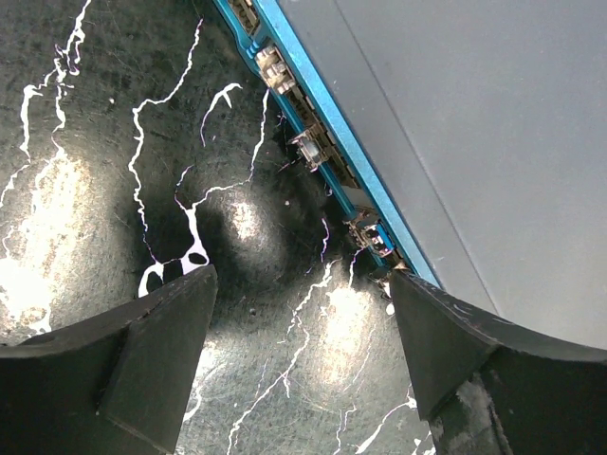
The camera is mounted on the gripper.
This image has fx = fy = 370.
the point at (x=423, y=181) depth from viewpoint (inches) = 5
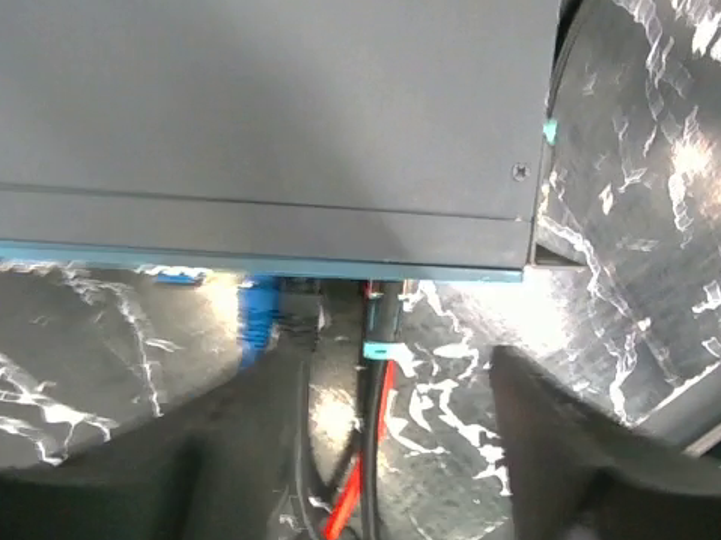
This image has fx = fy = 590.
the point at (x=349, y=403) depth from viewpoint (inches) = 9
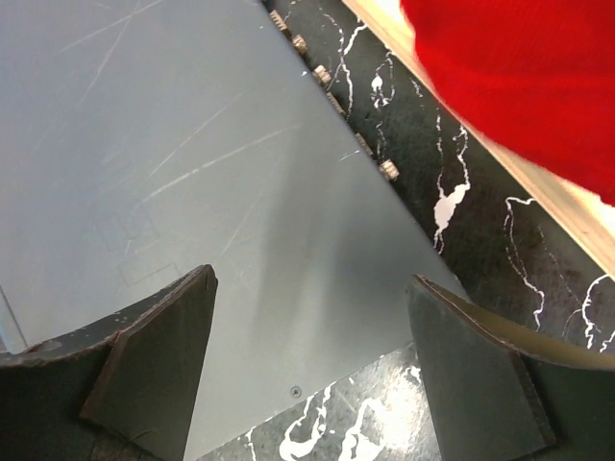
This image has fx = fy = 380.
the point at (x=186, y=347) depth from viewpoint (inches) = 5
